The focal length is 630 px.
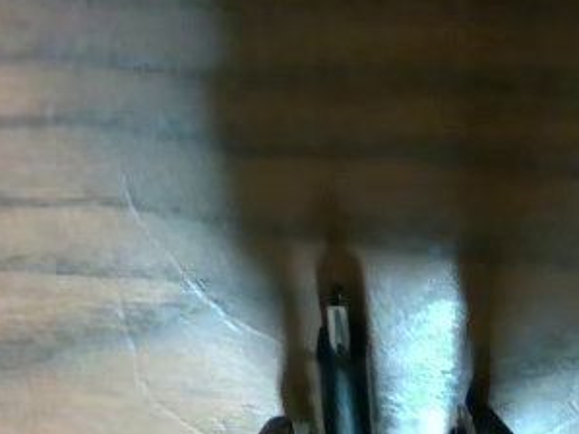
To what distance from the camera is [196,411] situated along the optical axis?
0.333 feet

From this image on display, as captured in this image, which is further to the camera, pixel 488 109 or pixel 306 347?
pixel 306 347

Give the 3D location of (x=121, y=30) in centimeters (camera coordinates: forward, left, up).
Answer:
(7.3, 1.8, 2.1)

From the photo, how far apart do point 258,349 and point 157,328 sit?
15mm

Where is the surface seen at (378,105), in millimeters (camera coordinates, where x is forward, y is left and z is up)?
(71, -10, 13)

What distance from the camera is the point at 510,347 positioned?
0.272 feet

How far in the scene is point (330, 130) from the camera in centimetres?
7.3

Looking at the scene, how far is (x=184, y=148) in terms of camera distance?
0.078m

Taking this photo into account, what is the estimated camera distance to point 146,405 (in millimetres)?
103

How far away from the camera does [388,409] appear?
0.093 m

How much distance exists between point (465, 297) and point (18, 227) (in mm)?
61

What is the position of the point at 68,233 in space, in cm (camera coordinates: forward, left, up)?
(8.9, 2.9, -0.2)

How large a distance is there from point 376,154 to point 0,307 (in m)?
0.062

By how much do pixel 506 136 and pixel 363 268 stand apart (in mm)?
25

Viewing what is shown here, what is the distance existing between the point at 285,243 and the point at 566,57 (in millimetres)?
40

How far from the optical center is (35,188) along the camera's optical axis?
86mm

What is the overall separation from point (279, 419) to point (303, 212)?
0.107ft

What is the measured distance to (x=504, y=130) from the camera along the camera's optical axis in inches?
2.71

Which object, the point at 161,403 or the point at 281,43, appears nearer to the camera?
the point at 281,43

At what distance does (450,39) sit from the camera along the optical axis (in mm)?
65

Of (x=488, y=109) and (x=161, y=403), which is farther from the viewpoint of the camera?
(x=161, y=403)
